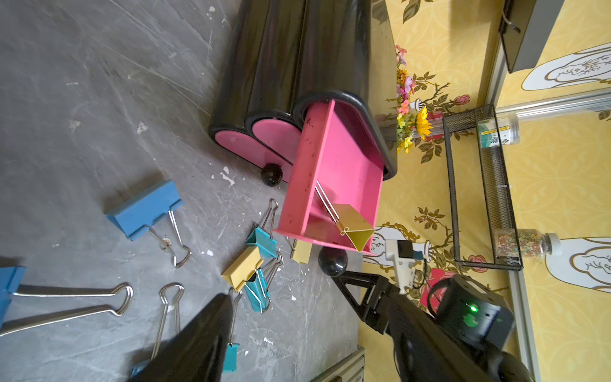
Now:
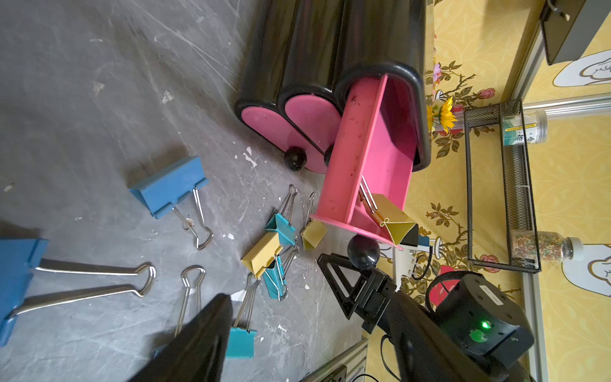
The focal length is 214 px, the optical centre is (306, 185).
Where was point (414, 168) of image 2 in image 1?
[384, 177]
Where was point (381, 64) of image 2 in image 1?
[326, 91]
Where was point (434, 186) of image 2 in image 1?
[420, 190]
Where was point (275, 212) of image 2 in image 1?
[255, 226]
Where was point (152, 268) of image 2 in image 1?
[129, 288]
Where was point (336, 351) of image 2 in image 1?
[329, 362]
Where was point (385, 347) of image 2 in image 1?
[382, 355]
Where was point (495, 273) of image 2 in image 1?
[483, 273]
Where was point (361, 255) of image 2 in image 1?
[330, 263]
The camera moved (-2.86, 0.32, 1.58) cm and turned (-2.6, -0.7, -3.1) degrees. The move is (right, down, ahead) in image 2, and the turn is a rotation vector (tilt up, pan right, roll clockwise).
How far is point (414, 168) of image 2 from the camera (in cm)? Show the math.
In image 1: (384, 177)
Lens distortion: small
Without the rotation = (384, 177) rotated by (2.6, 0.7, 3.1) degrees = (388, 172)
Disparity in x = 388 - 414 = -26 px
Pixels from centre = 388 - 306 = 82 px
Depth = (focal length × move right - pixels from centre × move ahead) / disparity = (214 × (-2.86) - 82 × 1.58) / (-26) = (-612.04 - 129.56) / (-26) = -741.6 / (-26) = 28.5 cm
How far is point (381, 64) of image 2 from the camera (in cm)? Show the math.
In image 1: (326, 91)
Lens distortion: small, but non-square pixels can throw off triangulation
Estimated depth ≈ 14.4 cm
